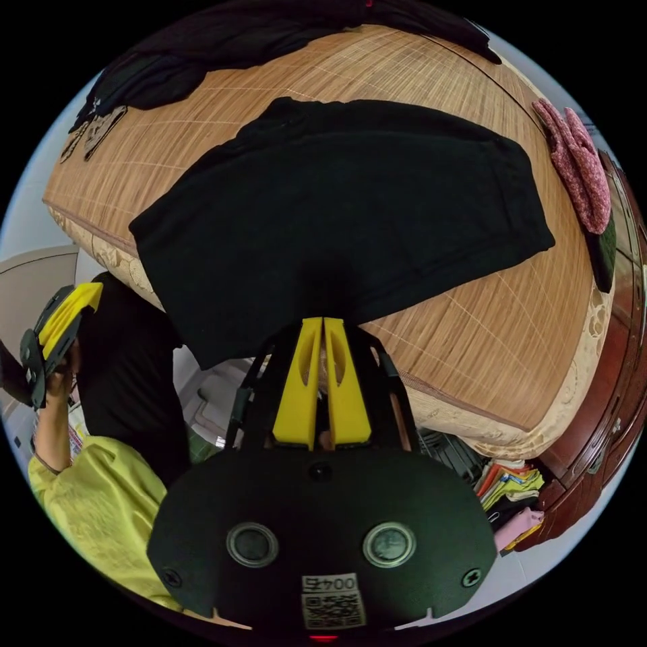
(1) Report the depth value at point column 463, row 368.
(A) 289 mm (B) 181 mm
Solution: A
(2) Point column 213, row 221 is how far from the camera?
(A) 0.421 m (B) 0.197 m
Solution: B
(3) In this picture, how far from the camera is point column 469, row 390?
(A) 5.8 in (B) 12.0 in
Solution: B
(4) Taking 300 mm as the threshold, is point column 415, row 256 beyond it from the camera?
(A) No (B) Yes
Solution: A
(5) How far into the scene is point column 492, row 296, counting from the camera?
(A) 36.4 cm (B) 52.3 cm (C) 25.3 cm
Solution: C
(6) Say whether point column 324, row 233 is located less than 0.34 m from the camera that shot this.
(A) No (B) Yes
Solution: B
